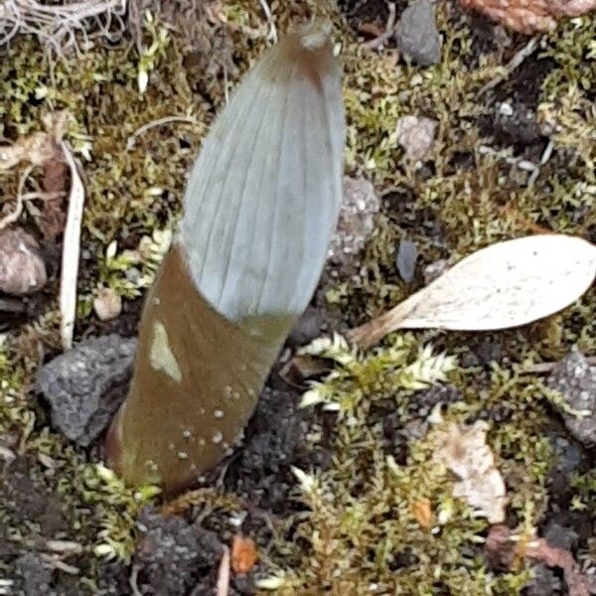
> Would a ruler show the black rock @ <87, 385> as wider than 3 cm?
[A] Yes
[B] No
B
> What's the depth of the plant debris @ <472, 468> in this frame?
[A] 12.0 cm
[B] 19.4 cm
B
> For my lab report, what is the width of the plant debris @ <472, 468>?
0.6 cm
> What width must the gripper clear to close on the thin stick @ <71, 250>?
0.2 cm
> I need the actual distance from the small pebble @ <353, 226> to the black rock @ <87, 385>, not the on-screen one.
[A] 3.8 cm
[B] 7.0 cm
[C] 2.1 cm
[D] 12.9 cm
A
